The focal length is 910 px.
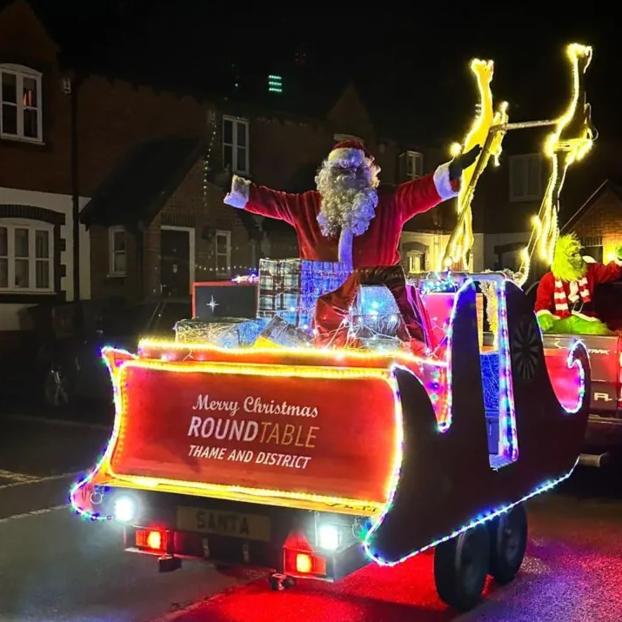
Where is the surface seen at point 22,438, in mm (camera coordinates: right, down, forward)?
(-3510, 1544, 11084)

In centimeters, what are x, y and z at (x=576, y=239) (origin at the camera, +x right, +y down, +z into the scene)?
(263, -71, 901)

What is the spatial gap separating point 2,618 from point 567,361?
3785mm

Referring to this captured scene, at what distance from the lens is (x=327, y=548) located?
407 centimetres

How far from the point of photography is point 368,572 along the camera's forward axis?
5705 mm

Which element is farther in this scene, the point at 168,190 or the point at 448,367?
the point at 168,190

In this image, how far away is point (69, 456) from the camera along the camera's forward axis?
32.3ft

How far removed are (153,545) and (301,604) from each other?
1.03m

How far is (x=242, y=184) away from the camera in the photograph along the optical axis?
20.6 feet

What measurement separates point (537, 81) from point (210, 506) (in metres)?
25.4

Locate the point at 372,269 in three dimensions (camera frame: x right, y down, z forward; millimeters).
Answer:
(339, -229, 4990)

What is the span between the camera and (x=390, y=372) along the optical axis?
410 centimetres

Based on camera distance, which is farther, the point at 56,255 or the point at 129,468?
the point at 56,255

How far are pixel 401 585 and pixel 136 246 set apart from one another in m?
15.4

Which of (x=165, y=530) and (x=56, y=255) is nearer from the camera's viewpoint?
(x=165, y=530)

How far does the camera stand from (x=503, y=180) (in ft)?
94.5

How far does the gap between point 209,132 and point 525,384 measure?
59.3ft

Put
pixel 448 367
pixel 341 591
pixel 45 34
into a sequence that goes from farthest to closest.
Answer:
pixel 45 34, pixel 341 591, pixel 448 367

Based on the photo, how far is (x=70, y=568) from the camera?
5.87 m

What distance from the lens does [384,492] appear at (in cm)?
413

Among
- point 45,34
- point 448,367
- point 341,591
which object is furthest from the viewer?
point 45,34

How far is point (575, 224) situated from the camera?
24818 millimetres

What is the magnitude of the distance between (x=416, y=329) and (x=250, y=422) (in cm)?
106
